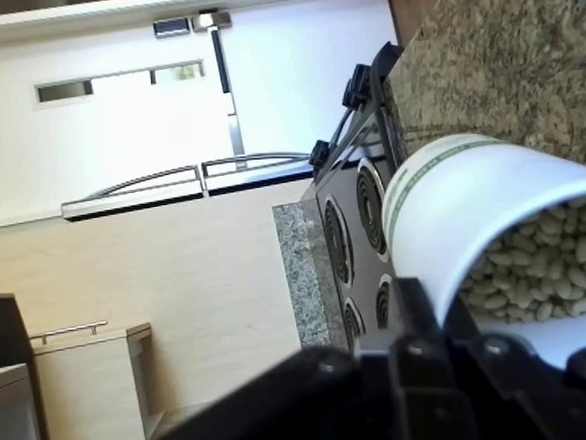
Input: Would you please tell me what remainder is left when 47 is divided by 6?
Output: 5
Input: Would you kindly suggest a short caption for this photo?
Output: Robot gripper at work in a kitchen
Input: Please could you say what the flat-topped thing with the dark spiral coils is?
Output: An electric stove
Input: From the camera, how far is the cup at (506, 190)? No need to be exact. Say it as you would aloud.
Output: Sixteen centimetres.
Input: Point (274, 95) is how far from the camera? No need to be exact. Say it as you would aloud.
Output: Two hundred seventy-four centimetres.
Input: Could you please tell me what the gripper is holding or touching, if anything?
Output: A white cup-like container
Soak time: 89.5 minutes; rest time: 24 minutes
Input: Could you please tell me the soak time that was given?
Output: 89.5 minutes
Input: What is the distance between point (51, 183) and the cup at (506, 190), measured point to point? No need to be exact. Say it as you would aloud.
Output: Two hundred seventy-three centimetres.
